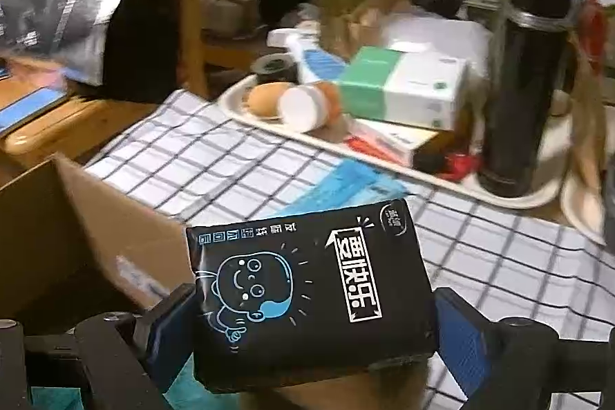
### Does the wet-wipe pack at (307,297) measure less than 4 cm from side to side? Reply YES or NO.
NO

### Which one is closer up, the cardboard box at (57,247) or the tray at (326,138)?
The closer one is the cardboard box.

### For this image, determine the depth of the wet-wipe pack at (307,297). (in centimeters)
The wet-wipe pack at (307,297) sits about 12.2 cm away.

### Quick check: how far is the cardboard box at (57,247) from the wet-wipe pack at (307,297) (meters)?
Just about 0.261 m.

